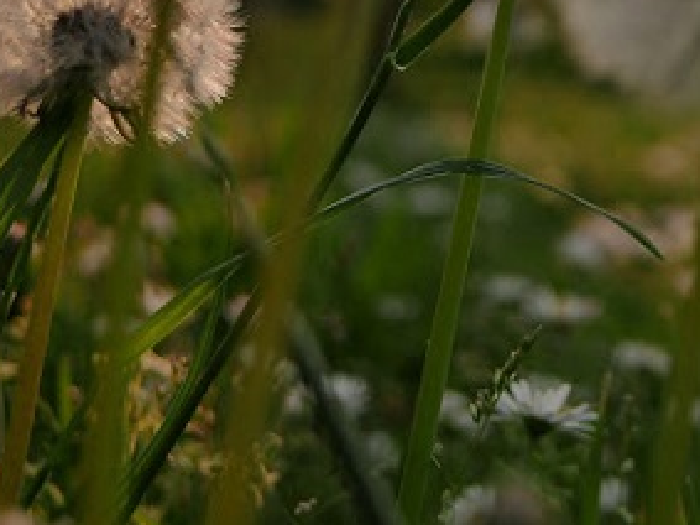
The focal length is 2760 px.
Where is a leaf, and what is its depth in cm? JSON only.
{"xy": [486, 174], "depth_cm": 47.6}
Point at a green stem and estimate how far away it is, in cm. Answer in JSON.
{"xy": [119, 305], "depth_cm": 39.2}
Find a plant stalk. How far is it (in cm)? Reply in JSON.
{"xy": [458, 258], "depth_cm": 48.1}
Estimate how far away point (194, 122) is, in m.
0.517
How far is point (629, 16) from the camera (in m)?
0.477
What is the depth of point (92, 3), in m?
0.504
